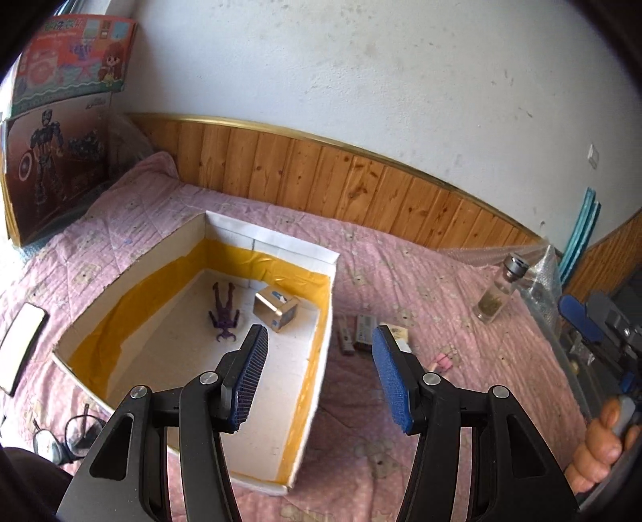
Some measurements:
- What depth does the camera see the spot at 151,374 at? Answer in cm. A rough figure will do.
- 24 centimeters.
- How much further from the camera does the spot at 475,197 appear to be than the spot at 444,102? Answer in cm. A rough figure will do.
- 15 centimeters.
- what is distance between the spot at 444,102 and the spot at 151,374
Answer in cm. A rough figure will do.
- 87 centimeters.
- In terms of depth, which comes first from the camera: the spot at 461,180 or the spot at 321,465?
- The spot at 321,465.
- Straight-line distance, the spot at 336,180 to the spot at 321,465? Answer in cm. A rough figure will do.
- 67 centimeters.
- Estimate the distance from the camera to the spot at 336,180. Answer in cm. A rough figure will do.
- 68 centimeters.
